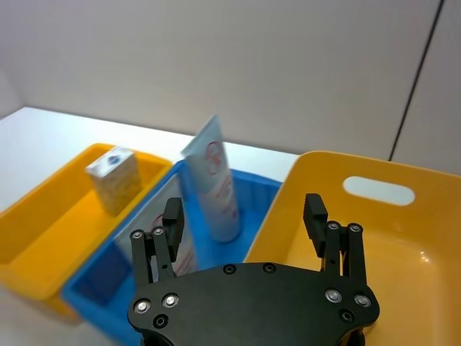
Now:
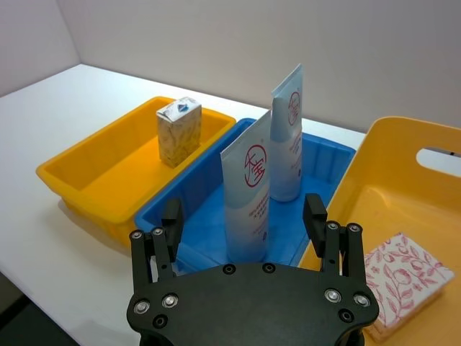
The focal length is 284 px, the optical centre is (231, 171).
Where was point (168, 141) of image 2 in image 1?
[104, 194]
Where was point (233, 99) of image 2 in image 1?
[179, 132]
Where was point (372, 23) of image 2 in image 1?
[293, 56]
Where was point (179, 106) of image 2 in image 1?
[110, 158]
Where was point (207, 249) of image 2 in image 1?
hidden
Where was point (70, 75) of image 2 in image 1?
[11, 121]
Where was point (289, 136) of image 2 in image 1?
[213, 185]
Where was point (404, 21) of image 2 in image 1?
[320, 54]
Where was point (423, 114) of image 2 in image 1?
[355, 135]
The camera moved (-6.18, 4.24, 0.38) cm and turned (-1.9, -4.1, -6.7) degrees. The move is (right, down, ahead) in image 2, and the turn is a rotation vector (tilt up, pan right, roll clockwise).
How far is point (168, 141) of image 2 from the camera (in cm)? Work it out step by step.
In image 1: (104, 194)
Lens distortion: small
Corrected for the turn = (104, 194) rotated by (1.9, 4.1, 6.7) degrees = (127, 171)
Parallax in x = 127 - 168 = -41 px
Pixels from centre = 127 - 231 = -104 px
Depth = (focal length * move right - pixels from centre * move ahead) / parallax = (284 * (-6.18) - (-104) * 0.38) / (-41) = (-1755.12 - (-39.52)) / (-41) = -1715.6 / (-41) = 41.8 cm
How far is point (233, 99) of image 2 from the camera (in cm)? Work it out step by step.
In image 1: (179, 132)
Lens distortion: small
Corrected for the turn = (179, 132) rotated by (1.9, 4.1, 6.7) degrees = (205, 118)
Parallax in x = 205 - 233 = -28 px
Pixels from centre = 205 - 231 = -26 px
Depth = (focal length * move right - pixels from centre * move ahead) / parallax = (284 * (-6.18) - (-26) * 0.38) / (-28) = (-1755.12 - (-9.88)) / (-28) = -1745.24 / (-28) = 62.3 cm
